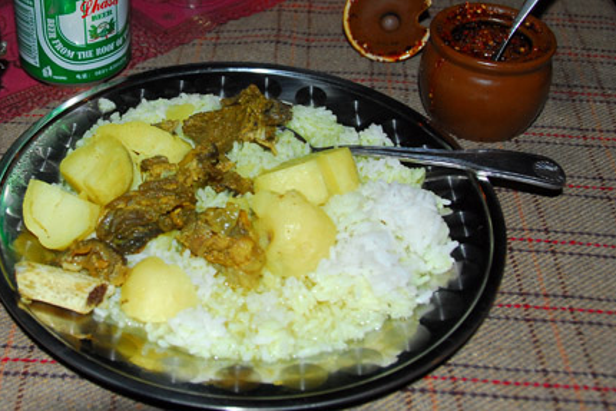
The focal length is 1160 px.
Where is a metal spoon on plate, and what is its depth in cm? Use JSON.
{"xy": [469, 161], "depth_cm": 56.3}
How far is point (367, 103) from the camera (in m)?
0.619
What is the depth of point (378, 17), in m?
0.689
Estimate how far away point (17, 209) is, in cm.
55.3
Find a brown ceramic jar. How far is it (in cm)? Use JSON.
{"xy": [482, 78], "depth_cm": 59.6}
